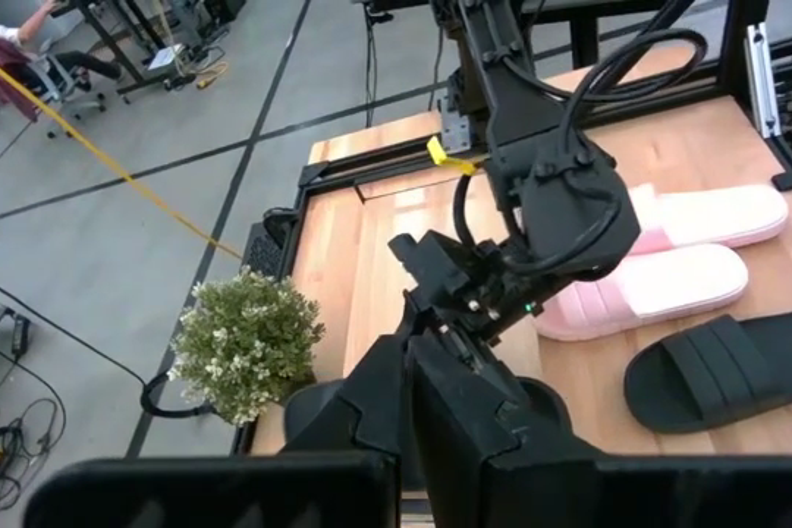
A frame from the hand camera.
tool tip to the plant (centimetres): 44.0
